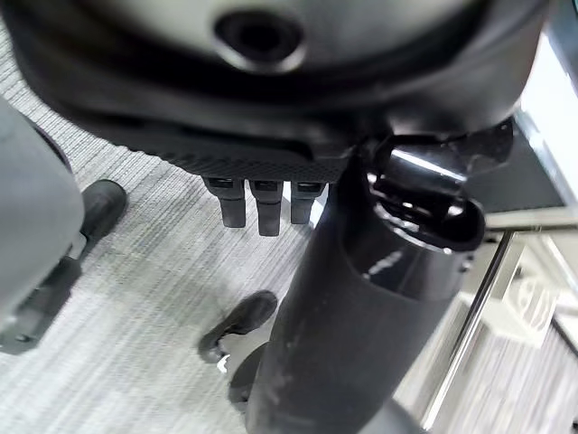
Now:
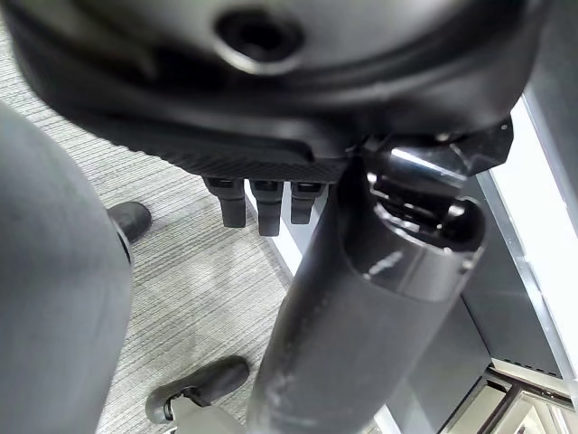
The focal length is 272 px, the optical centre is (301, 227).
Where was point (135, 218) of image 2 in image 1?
[111, 197]
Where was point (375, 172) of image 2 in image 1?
on the gripper
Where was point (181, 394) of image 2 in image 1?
[226, 333]
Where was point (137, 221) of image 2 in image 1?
[114, 200]
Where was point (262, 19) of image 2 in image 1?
on the gripper
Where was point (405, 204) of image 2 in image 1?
on the gripper
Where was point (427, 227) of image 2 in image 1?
on the gripper
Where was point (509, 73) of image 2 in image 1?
on the gripper
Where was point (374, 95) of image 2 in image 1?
on the gripper
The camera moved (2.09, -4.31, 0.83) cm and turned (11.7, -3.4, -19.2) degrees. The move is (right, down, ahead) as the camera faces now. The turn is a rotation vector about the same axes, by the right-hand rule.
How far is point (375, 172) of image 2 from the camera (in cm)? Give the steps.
Same point in image 1: it moves with the camera, so can't triangulate
Depth ≈ 6.0 cm
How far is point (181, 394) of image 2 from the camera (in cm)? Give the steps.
Same point in image 1: (226, 333)
Lens distortion: small
Corrected for the turn = (226, 333) rotated by (-11.7, 3.4, 19.2) degrees = (194, 368)
Parallax in y = 368 - 394 = -26 px
Pixels from centre = 368 - 227 = 141 px
Depth = (focal length * move down - pixels from centre * move ahead) / parallax = (272 * (-4.31) - 141 * 0.83) / (-26) = (-1172.32 - 117.03) / (-26) = -1289.35 / (-26) = 49.6 cm
